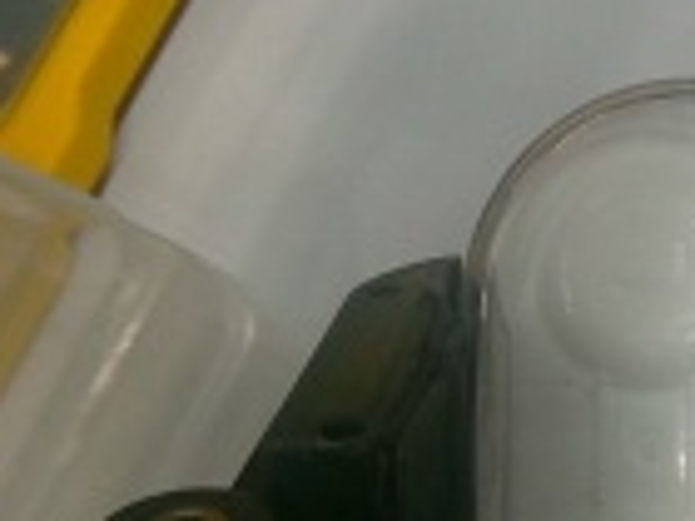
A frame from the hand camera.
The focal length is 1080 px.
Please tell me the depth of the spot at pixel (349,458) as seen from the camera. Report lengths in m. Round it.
0.07 metres.

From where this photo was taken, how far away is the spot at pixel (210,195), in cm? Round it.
25 centimetres.

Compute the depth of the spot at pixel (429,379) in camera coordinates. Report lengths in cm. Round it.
8 centimetres.

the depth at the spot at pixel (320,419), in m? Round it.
0.07 metres.

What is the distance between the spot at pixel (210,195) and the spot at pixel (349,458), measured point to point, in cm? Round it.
18 centimetres.

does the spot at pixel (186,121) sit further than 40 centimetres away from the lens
No.

